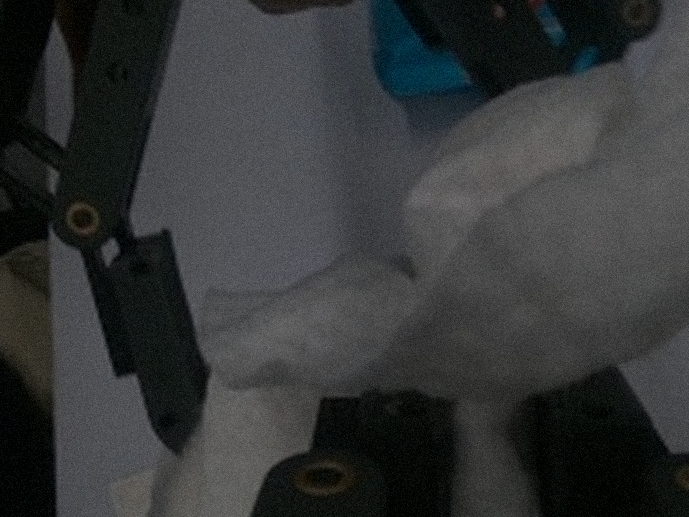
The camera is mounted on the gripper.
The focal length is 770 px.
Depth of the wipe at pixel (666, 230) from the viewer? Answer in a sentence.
Relative to the camera, the wipe at pixel (666, 230) sits at a depth of 59 mm.
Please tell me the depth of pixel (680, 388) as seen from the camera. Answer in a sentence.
From the viewpoint of this photo, pixel (680, 388) is 319 mm away.
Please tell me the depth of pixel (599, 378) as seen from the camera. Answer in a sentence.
In this image, the depth of pixel (599, 378) is roughly 82 mm.
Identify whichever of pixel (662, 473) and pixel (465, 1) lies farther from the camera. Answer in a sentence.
Of pixel (662, 473) and pixel (465, 1), the more distant from the viewpoint is pixel (465, 1).
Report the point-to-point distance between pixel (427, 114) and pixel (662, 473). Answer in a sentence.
The vector from pixel (427, 114) to pixel (662, 473) has a length of 332 mm.
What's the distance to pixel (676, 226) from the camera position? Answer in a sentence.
In camera coordinates, pixel (676, 226) has a depth of 59 mm.
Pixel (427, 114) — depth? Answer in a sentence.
The camera depth at pixel (427, 114) is 387 mm.
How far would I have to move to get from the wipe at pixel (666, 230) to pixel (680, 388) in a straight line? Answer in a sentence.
The wipe at pixel (666, 230) and pixel (680, 388) are 292 mm apart.
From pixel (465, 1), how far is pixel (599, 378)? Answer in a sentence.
The straight-line distance between pixel (465, 1) and pixel (599, 378) is 74 mm.
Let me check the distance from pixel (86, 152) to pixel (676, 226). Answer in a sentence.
The actual distance between pixel (86, 152) and pixel (676, 226) is close to 99 mm.
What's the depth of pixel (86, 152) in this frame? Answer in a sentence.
The camera's distance to pixel (86, 152) comes out to 129 mm.
